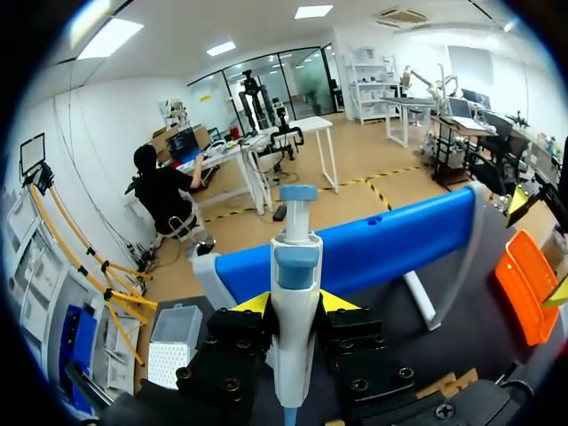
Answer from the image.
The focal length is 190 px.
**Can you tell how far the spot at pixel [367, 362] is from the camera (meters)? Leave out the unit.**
0.06

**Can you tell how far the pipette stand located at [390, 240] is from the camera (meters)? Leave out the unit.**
0.14

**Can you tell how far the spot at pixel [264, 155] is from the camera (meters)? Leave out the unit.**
3.19

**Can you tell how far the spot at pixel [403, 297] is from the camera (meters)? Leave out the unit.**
0.32

